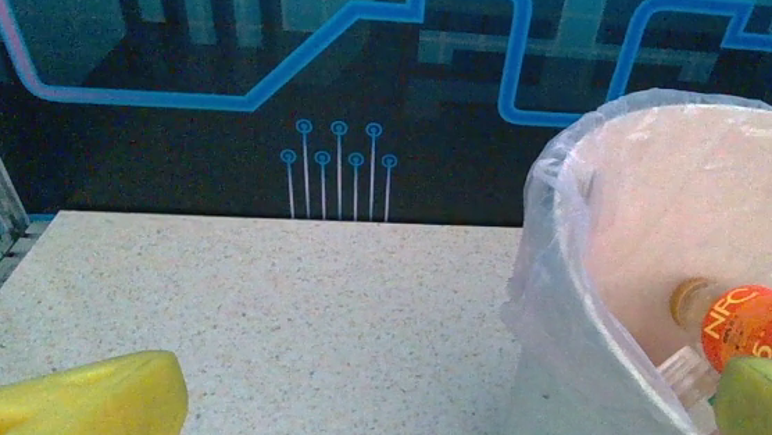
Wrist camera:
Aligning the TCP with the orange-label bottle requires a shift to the right.
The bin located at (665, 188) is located 28.2 centimeters from the end effector's fingertips.
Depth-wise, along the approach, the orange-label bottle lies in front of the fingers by 15.0 centimeters.
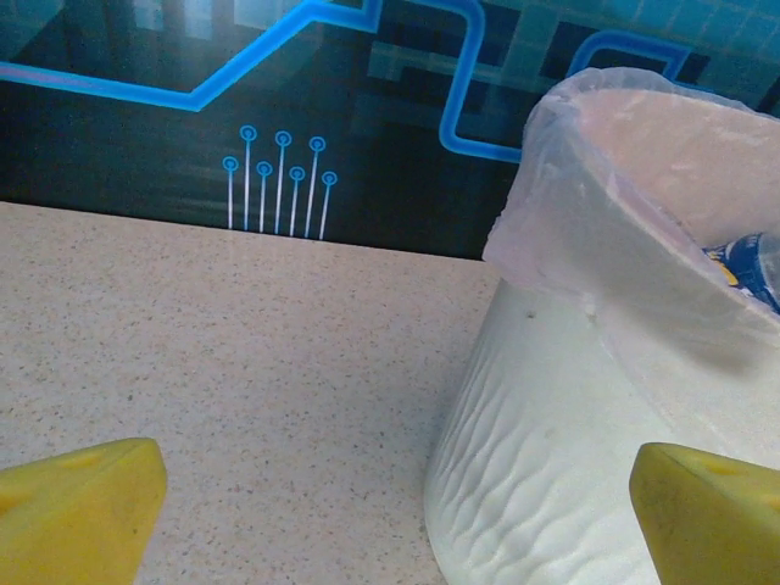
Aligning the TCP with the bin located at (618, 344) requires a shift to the right.
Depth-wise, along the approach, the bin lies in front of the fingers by 7.0 centimeters.
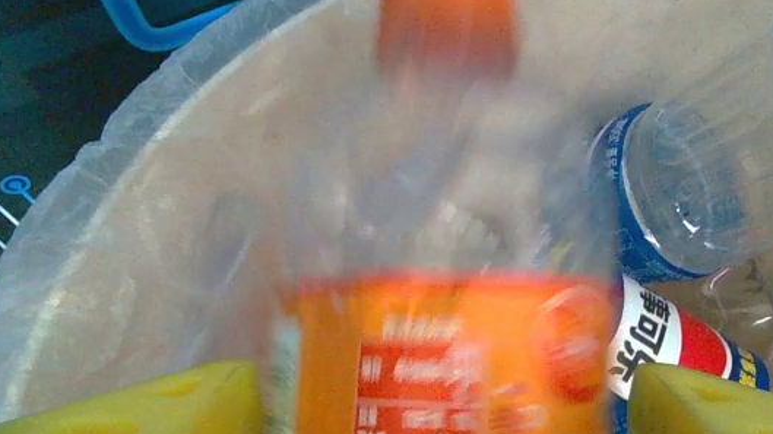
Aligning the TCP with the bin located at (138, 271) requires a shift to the left.
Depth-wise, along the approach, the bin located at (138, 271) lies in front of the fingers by 3.1 centimeters.
